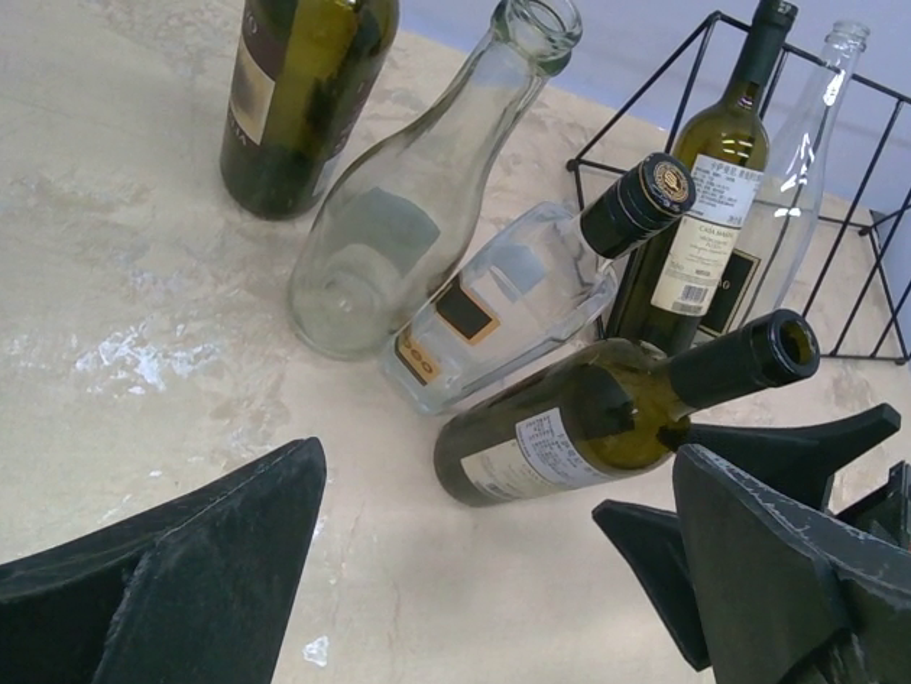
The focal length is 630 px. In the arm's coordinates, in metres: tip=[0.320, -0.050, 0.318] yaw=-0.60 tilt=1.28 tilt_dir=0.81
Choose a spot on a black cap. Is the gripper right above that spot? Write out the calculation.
Black cap: pixel (645, 201)
Spot straight below the gripper: (278, 552)
Offset right in the picture ≈ 0.081 m
Offset up in the picture ≈ 0.122 m
Picture right, in the arm's axes = (cos(yaw), sin(yaw)) = (cos(-0.60), sin(-0.60)) = (0.825, -0.565)
Picture up, in the arm's axes = (-sin(yaw), cos(yaw)) = (0.565, 0.825)
Move = offset right · picture right + offset up · picture up = 0.081 · (0.825, -0.565) + 0.122 · (0.565, 0.825) = (0.136, 0.055) m
Target = tip + move = (0.320, -0.050) + (0.136, 0.055) = (0.456, 0.005) m
Length of the move = √(0.136² + 0.055²) = 0.147 m
Lined up (within 0.02 m)? 0.147 ≥ 0.02, so no
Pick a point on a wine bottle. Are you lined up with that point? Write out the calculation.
Wine bottle: pixel (314, 42)
Spot straight below the gripper: (278, 552)
Offset right in the picture ≈ -0.049 m (measured in the arm's xy plane; from this camera angle, the point appears right of the landing spot)
Offset up in the picture ≈ 0.231 m
Picture right, in the arm's axes = (cos(yaw), sin(yaw)) = (cos(-0.60), sin(-0.60)) = (0.825, -0.565)
Picture up, in the arm's axes = (-sin(yaw), cos(yaw)) = (0.565, 0.825)
Move = offset right · picture right + offset up · picture up = -0.049 · (0.825, -0.565) + 0.231 · (0.565, 0.825) = (0.090, 0.218) m
Target = tip + move = (0.320, -0.050) + (0.090, 0.218) = (0.410, 0.168) m
Length of the move = √(0.090² + 0.218²) = 0.236 m
Lined up (within 0.02 m)? 0.236 ≥ 0.02, so no
